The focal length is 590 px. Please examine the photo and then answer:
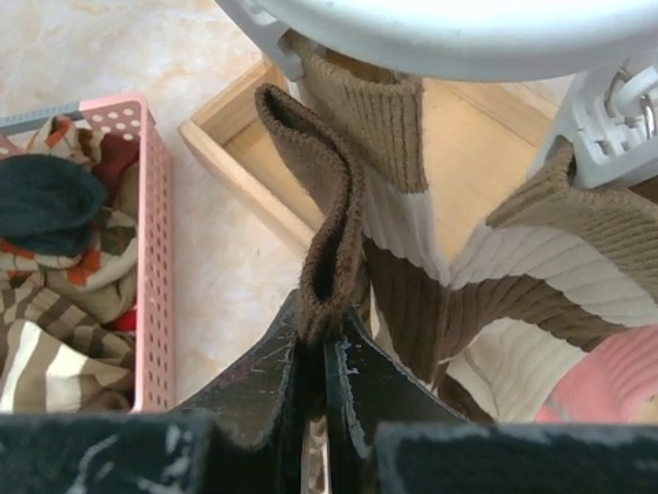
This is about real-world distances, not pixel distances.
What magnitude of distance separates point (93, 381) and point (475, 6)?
418 millimetres

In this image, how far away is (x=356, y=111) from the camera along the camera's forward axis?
112 mm

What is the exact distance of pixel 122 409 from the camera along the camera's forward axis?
1.443 feet

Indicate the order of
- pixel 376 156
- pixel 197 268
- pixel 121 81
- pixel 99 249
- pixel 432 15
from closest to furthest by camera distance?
pixel 432 15 → pixel 376 156 → pixel 99 249 → pixel 197 268 → pixel 121 81

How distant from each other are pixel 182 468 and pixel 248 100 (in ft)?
1.818

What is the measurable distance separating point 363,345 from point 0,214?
44.1cm

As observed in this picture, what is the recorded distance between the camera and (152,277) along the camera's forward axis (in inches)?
18.50

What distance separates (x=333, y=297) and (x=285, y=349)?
0.045 feet

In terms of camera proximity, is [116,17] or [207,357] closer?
[207,357]

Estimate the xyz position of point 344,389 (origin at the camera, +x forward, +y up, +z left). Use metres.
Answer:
(0.086, -0.020, -0.002)

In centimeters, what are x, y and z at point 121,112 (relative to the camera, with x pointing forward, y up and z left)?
(53.4, 12.2, 18.9)

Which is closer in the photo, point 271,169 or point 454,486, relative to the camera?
point 454,486

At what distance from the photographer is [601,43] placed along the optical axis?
0.233ft

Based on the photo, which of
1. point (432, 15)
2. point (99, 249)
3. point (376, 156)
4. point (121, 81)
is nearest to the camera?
point (432, 15)

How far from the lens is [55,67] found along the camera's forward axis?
67.4 cm

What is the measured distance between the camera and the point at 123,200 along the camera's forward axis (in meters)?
0.520

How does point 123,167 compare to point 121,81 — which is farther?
point 121,81

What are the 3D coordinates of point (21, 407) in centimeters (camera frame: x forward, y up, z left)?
(41.8, -11.1, 21.5)

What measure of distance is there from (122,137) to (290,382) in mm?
514

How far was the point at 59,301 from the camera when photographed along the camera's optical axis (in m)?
0.474

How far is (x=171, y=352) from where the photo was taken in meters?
0.492

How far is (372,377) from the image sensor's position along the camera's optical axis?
3.59 inches

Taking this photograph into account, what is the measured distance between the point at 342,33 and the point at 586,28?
3.0cm
